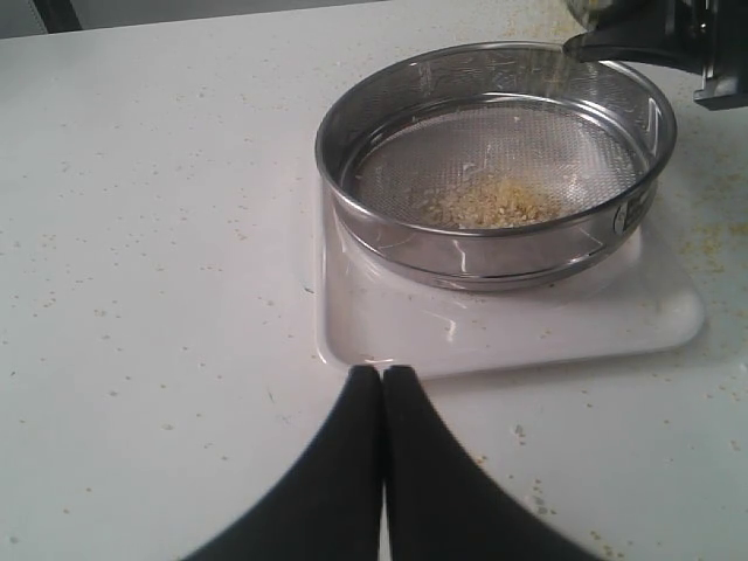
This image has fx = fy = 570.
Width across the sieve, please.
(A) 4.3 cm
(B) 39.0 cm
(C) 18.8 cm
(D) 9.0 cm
C
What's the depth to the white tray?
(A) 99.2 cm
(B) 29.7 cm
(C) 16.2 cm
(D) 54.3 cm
B
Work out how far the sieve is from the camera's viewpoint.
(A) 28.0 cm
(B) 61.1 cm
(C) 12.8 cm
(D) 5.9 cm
A
